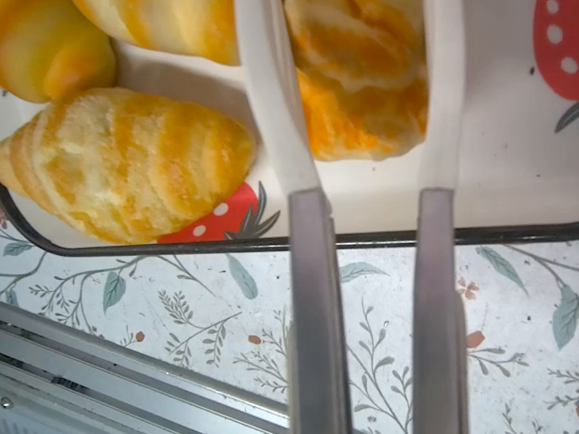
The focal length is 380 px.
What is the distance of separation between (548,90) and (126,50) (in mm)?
202

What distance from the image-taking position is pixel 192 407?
27.5 cm

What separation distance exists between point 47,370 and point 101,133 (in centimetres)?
23.1

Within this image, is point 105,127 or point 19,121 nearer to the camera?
point 105,127

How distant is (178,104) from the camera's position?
0.191 m

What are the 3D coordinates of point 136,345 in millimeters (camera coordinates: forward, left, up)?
(285, 97, -82)

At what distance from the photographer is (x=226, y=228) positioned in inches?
8.32

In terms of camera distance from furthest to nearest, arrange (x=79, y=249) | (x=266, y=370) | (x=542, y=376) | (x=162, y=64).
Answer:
(x=79, y=249)
(x=266, y=370)
(x=162, y=64)
(x=542, y=376)

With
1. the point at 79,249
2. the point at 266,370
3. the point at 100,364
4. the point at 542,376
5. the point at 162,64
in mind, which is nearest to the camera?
the point at 542,376

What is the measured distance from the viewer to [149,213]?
19.2cm

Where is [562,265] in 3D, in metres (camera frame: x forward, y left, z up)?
(0.144, -0.120, -0.020)

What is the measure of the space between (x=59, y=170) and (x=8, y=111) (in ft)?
0.360

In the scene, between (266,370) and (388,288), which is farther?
(266,370)

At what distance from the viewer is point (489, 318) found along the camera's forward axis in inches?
6.48

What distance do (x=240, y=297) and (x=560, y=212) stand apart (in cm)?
17.4

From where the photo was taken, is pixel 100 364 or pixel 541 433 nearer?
pixel 541 433

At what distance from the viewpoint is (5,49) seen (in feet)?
0.673

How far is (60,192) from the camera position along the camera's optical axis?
0.632ft

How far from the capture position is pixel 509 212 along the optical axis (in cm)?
14.5

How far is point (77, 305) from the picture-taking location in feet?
0.990

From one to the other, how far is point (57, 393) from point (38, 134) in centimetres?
22.8

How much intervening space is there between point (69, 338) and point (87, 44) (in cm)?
19.7

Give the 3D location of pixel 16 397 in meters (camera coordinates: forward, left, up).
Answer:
(0.358, 0.207, -0.137)
